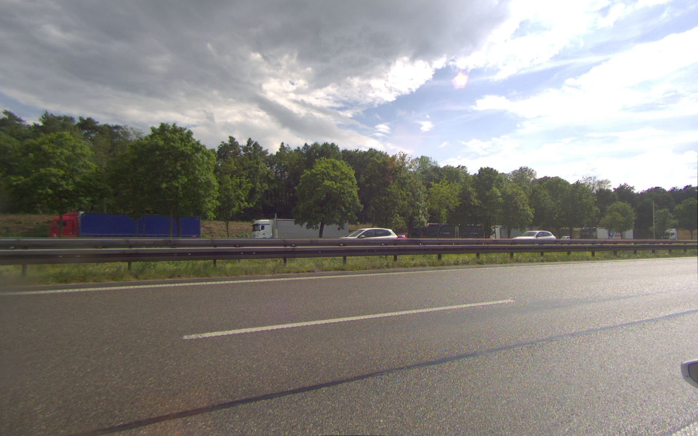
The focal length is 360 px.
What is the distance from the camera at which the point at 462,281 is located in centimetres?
888

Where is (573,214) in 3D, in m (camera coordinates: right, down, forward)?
(42.51, -1.18, 68.65)

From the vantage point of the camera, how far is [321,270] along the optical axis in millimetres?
10406

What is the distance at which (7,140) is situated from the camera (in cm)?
5444

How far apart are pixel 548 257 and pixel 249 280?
12.8 meters

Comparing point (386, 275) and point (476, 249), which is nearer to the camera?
point (386, 275)

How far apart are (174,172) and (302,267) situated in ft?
94.7

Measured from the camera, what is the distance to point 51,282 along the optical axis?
7.60 metres

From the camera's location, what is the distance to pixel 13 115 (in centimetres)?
6603

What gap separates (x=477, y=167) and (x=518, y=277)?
5544cm

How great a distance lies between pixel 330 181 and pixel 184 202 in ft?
50.9

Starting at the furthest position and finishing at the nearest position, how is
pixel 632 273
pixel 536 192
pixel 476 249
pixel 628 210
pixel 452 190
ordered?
1. pixel 628 210
2. pixel 536 192
3. pixel 452 190
4. pixel 476 249
5. pixel 632 273

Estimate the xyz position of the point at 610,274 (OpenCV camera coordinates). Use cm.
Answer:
(787, 156, 1087)

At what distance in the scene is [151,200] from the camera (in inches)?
1402

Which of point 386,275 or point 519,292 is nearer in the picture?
point 519,292

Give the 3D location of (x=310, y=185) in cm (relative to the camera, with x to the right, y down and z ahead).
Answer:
(-470, -388, 4083)

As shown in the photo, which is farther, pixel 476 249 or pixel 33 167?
pixel 33 167

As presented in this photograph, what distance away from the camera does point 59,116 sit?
239 feet

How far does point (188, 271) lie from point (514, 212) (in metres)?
56.2

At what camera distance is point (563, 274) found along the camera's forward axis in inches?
415

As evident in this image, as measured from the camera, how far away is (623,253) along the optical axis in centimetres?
1814

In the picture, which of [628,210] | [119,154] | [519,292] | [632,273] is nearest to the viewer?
[519,292]

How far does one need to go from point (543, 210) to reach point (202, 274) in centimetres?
7368
